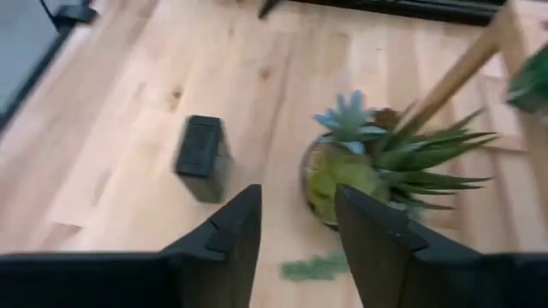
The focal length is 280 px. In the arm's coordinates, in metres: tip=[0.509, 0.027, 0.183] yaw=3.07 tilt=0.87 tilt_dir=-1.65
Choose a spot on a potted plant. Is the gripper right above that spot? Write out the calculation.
Potted plant: at (373, 154)
Spot straight below the gripper: (281, 263)
Gap right in the picture ≈ 0.073 m
Gap up in the picture ≈ 0.072 m
Picture right, in the arm's axes = (cos(yaw), sin(yaw)) = (cos(3.07), sin(3.07)) = (-0.997, 0.072)
Picture up, in the arm's axes = (-sin(yaw), cos(yaw)) = (-0.072, -0.997)
Move = gap right × picture right + gap up × picture up = 0.073 × (-0.997, 0.072) + 0.072 × (-0.072, -0.997) = (-0.078, -0.067) m
Target = tip + move = (0.509, 0.027) + (-0.078, -0.067) = (0.431, -0.040) m
Distance to move = √((-0.078)² + (-0.067)²) = 0.103 m
Lined up (within 0.02 m)? 0.103 ≥ 0.02, so no
